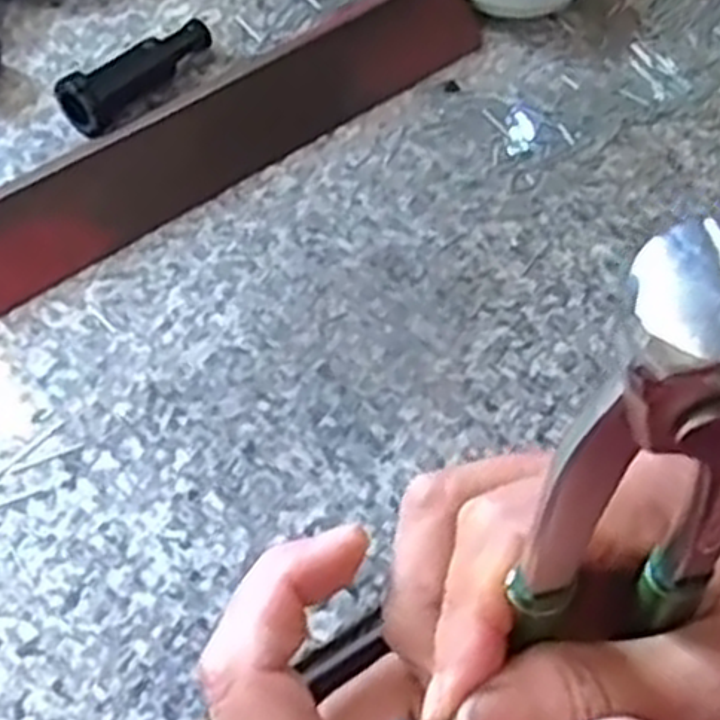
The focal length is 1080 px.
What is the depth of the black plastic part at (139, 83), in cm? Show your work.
Endpoints: (65, 117), (211, 36)
Physical span: about 6.6 cm
Span in the image = sqrt((211 - 65)^2 + (117 - 36)^2) = 167 px
Distance from the camera = focal length * physical span / span in the image = 1080 * 6.6 / 167 = 42.7 cm
